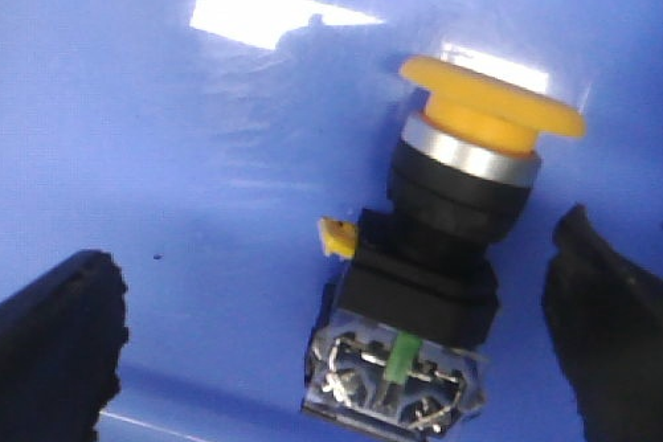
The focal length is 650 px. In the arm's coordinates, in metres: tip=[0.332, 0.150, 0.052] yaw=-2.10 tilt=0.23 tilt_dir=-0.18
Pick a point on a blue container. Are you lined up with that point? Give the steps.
Blue container: pixel (175, 115)
Spot straight below the gripper: (337, 288)
Offset right in the image ≈ -0.042 m
Offset up in the image ≈ 0.031 m
Image right, in the arm's axes = (cos(yaw), sin(yaw)) = (cos(-2.10), sin(-2.10)) = (-0.505, -0.863)
Image up, in the arm's axes = (-sin(yaw), cos(yaw)) = (0.863, -0.505)
Move = offset right × image right + offset up × image up = -0.042 × (-0.505, -0.863) + 0.031 × (0.863, -0.505) = (0.048, 0.021) m
Goal = tip + move = (0.332, 0.150) + (0.048, 0.021) = (0.380, 0.171) m
Length of the move = √(0.048² + 0.021²) = 0.052 m
Lined up (within 0.02 m)? 0.052 ≥ 0.02, so no
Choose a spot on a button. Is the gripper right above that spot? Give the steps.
Button: pixel (438, 261)
Spot straight below the gripper: (337, 288)
Offset right in the image ≈ 0.021 m
Offset up in the image ≈ 0.006 m
Image right, in the arm's axes = (cos(yaw), sin(yaw)) = (cos(-2.10), sin(-2.10)) = (-0.505, -0.863)
Image up, in the arm's axes = (-sin(yaw), cos(yaw)) = (0.863, -0.505)
Move = offset right × image right + offset up × image up = 0.021 × (-0.505, -0.863) + 0.006 × (0.863, -0.505) = (-0.005, -0.021) m
Goal = tip + move = (0.332, 0.150) + (-0.005, -0.021) = (0.327, 0.129) m
Length of the move = √((-0.005)² + (-0.021)²) = 0.022 m
Lined up (within 0.02 m)? 0.022 ≥ 0.02, so no
